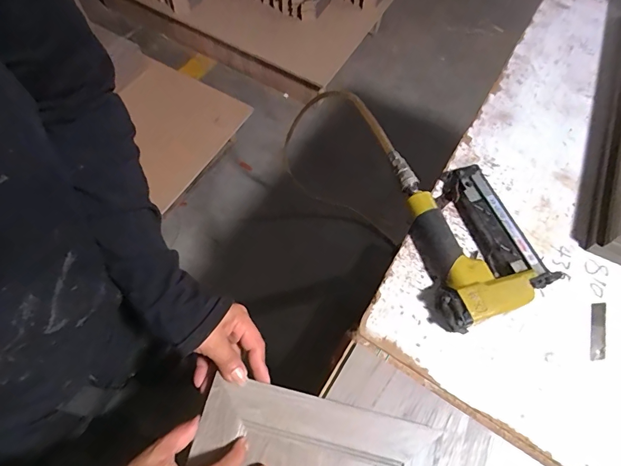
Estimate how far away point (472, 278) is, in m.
0.475
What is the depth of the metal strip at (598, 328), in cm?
47.7
